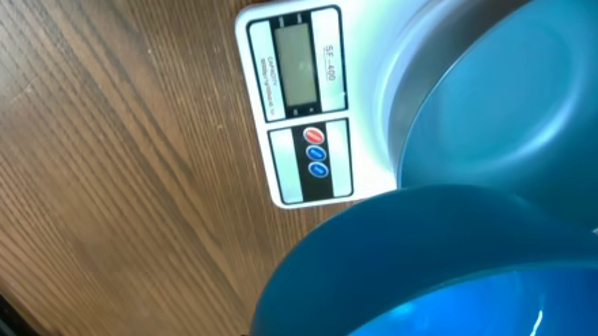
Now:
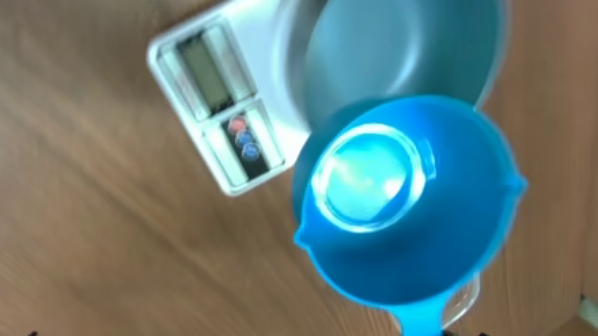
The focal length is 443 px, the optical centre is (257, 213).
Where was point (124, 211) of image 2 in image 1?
[155, 185]
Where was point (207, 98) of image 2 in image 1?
[286, 96]
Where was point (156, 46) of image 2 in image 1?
[250, 16]
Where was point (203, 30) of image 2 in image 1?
[313, 13]
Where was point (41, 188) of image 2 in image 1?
[73, 131]
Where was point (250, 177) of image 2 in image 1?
[306, 198]
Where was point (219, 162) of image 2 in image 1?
[276, 170]
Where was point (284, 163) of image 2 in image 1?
[350, 196]
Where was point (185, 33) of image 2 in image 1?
[290, 10]
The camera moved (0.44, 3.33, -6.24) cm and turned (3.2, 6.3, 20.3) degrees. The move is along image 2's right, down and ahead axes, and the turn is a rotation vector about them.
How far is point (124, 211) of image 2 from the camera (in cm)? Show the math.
Same point in image 1: (155, 185)
Lens distortion: small
Corrected for the turn = (155, 185) rotated by (-3.2, -6.3, -20.3) degrees = (104, 256)
Disparity in y = 256 - 211 = 45 px
Pixels from centre = 256 - 213 = 43 px
Depth = (focal length * move down - pixels from centre * move ahead) / disparity = (443 * 3.33 - 43 * (-6.24)) / 45 = (1475.19 - (-268.32)) / 45 = 1743.51 / 45 = 38.7 cm
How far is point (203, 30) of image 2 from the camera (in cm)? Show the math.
Same point in image 1: (313, 13)
Lens distortion: small
Corrected for the turn = (313, 13) rotated by (-3.2, -6.3, -20.3) degrees = (198, 43)
Disparity in y = 43 - 30 = 13 px
Pixels from centre = 43 - 213 = -170 px
Depth = (focal length * move down - pixels from centre * move ahead) / disparity = (443 * 3.33 - (-170) * (-6.24)) / 13 = (1475.19 - 1060.8) / 13 = 414.39 / 13 = 31.9 cm
